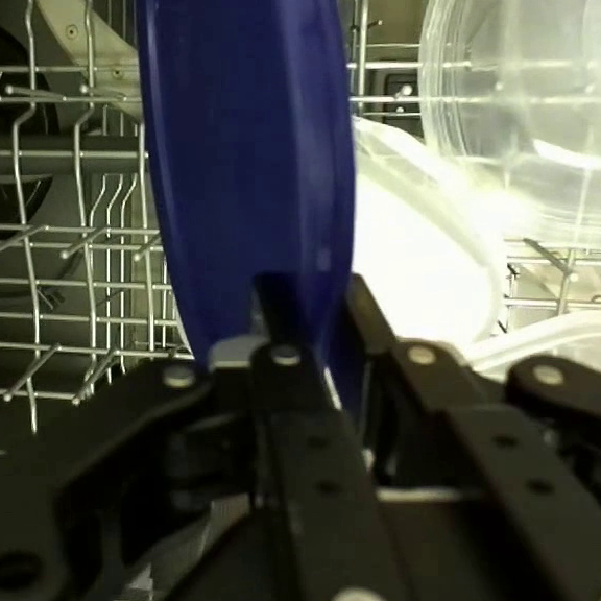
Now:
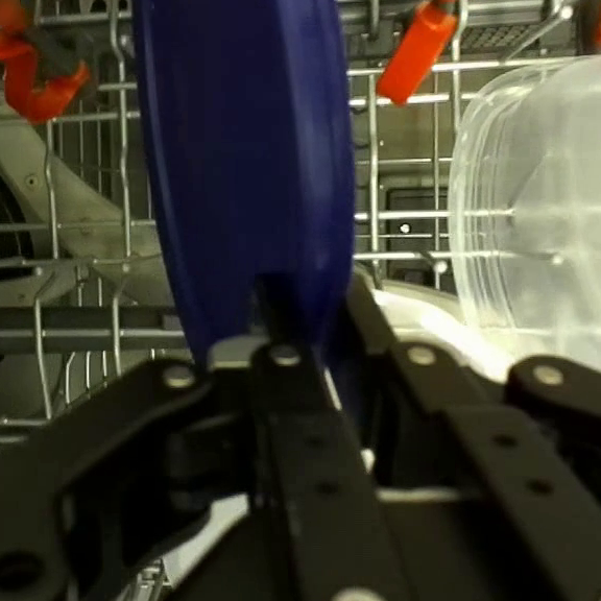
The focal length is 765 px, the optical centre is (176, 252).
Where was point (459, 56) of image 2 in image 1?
out of view
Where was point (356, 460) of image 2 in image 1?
on the gripper
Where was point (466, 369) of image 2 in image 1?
on the gripper
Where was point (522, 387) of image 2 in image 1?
on the gripper
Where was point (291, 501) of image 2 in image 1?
on the gripper
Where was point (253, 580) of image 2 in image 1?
on the gripper
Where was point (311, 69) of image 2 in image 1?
moved
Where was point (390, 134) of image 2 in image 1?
out of view
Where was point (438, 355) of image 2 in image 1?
on the gripper
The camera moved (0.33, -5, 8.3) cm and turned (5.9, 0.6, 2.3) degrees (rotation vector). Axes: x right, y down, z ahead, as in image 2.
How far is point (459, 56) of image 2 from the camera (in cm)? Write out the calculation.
In image 1: out of view, so can't triangulate
Depth ≈ 37.6 cm
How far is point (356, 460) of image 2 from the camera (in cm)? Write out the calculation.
In image 1: it moves with the camera, so can't triangulate
Depth ≈ 9.4 cm
